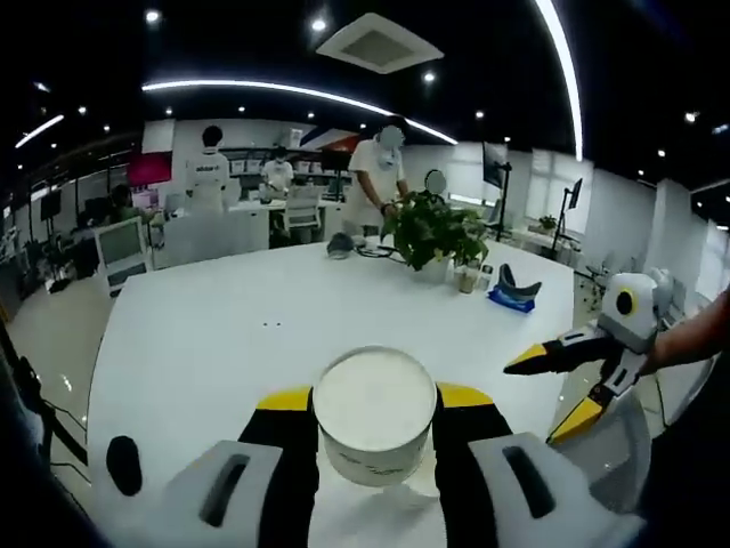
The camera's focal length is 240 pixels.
Q: Pick the farther one: point (297,134) or the single paper cup at (373,417). Tell me briefly.
A: Point (297,134) is further.
Q: Checking: how far is point (306,161) from my camera right now (centimeters)? Tell me briefly.
A: The depth is 506.1 cm.
Q: Depth check: is point (242,155) in front of point (334,264) from the camera's point of view? Reply YES or NO.
A: NO.
Q: how far behind point (325,381), depth-wise, is point (205,292) (centimeters)? Tell me briefly.
A: 53.8 cm farther.
Q: the camera and point (265,327) more than 100 cm apart? Reply YES or NO.
A: NO.
Q: From point (297,134), how far is the single paper cup at (373,417) (centimeters)? Tell me briefly.
A: About 591.1 cm, straight-line.
Q: What distance is there between point (242,155) and point (334,264) (centimeters)? Tell me briefly.
A: approx 465.8 cm
